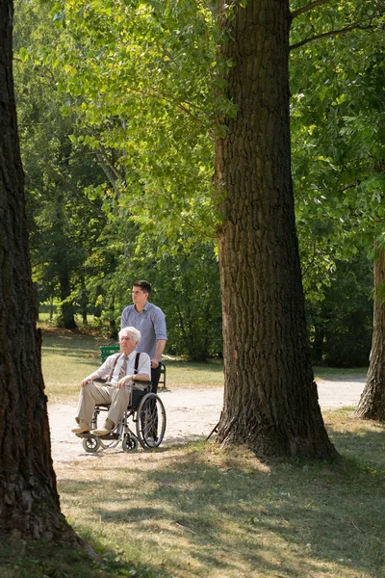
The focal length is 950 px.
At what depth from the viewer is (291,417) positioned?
392 inches

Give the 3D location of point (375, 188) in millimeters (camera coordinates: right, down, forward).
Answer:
(2252, -1235, 11672)

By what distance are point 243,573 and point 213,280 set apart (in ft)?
84.1

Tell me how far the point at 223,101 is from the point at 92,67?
1837mm

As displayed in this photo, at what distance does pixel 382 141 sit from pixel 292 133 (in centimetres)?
260

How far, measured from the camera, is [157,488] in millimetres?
8391

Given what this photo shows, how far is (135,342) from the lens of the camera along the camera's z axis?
1150 centimetres

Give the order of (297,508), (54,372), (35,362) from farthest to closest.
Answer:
(54,372) > (297,508) > (35,362)

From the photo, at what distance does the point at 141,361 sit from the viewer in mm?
11398

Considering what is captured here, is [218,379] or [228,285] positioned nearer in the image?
[228,285]

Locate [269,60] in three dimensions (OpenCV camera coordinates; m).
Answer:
(0.82, -2.46, 10.23)

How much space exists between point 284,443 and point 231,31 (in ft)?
14.7

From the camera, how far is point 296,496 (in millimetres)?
8508

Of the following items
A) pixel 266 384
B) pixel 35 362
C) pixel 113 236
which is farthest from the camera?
pixel 113 236

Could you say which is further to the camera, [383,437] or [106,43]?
[383,437]

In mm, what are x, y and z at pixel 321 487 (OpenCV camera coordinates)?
(1223, 1877, 8977)

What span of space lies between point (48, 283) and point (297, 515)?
150 feet

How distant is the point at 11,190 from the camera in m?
5.20

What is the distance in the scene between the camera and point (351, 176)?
552 inches

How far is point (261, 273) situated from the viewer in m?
9.97

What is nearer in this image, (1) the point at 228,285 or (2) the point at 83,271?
(1) the point at 228,285

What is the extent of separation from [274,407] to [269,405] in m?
0.06

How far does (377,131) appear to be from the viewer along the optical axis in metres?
11.9
